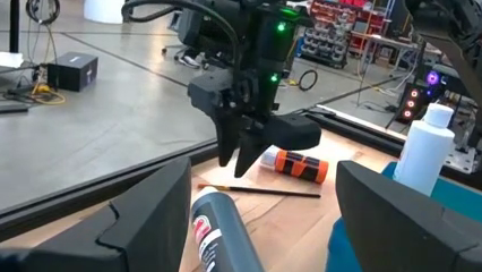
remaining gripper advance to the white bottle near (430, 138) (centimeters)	30.3
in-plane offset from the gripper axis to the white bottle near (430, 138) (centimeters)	right 22.6, then down 12.5
